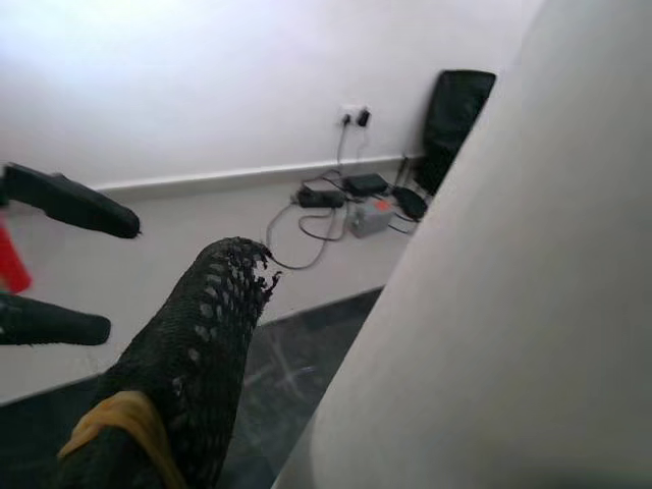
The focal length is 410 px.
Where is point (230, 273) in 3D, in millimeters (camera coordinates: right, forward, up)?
(-19, 83, -7)

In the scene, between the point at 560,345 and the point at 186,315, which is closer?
the point at 560,345

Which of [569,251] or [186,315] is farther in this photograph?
[186,315]

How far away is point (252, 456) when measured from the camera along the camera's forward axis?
0.625ft

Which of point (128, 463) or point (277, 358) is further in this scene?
point (277, 358)

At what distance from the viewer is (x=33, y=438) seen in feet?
0.582

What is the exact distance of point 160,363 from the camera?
0.205 feet

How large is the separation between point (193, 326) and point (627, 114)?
0.211 ft

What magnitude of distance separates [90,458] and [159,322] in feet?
0.075

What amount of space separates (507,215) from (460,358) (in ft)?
0.057

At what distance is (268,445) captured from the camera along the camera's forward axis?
0.642 ft

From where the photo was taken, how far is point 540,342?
0.141 feet

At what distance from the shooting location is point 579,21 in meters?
0.062

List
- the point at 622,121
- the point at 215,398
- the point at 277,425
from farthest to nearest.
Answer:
the point at 277,425 > the point at 215,398 > the point at 622,121

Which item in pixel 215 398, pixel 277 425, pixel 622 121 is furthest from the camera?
pixel 277 425

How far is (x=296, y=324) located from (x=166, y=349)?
0.637 ft

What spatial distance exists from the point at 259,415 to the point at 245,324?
0.148 meters

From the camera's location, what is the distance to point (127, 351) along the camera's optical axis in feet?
0.229

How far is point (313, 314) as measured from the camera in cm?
26.5

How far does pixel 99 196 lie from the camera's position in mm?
249

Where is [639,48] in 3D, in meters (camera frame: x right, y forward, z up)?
(0.033, 0.043, 0.020)

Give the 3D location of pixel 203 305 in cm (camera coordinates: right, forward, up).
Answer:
(-2.2, 7.2, -1.1)
